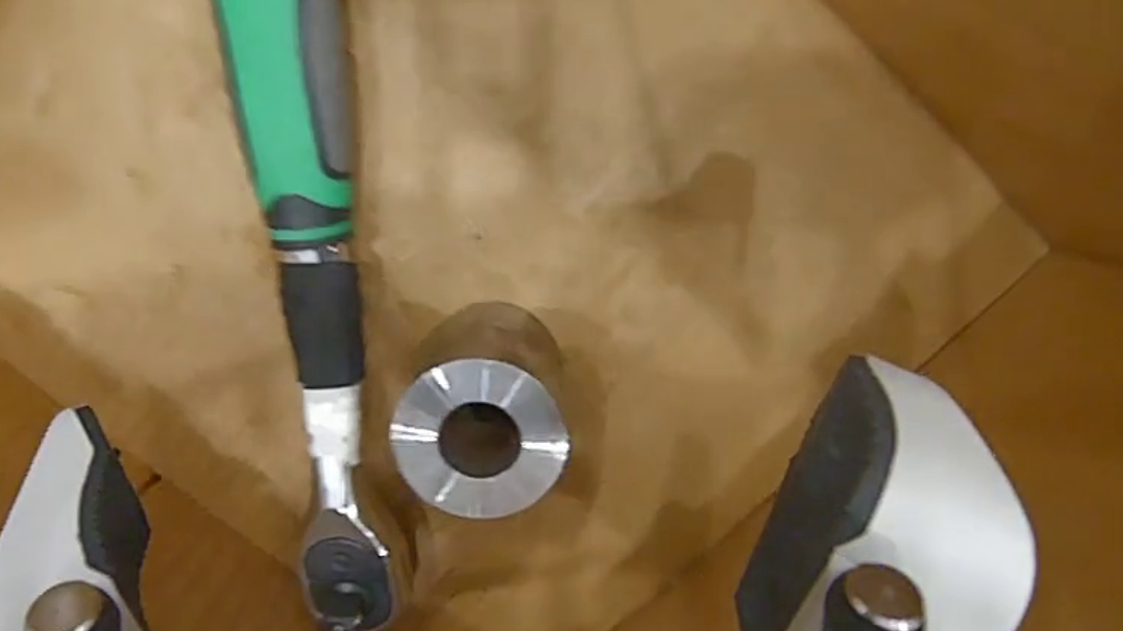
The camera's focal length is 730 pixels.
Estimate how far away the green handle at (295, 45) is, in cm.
16.3
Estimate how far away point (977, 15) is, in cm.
12.5
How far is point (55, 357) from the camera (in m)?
0.214
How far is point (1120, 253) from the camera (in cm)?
15.5
